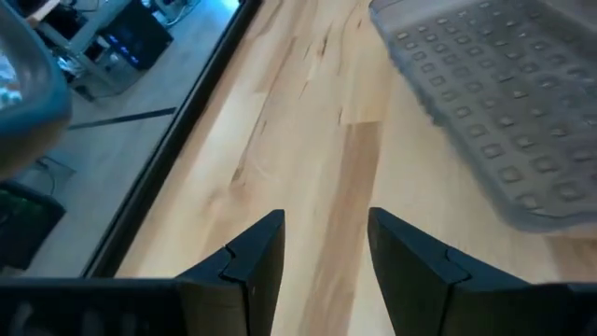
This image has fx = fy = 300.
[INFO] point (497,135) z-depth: 17.6 centimeters
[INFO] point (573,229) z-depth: 14.5 centimeters
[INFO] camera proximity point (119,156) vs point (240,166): point (240,166)
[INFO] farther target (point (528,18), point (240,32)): point (240,32)
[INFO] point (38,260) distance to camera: 203.0 centimeters
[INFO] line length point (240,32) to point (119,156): 228.4 centimeters
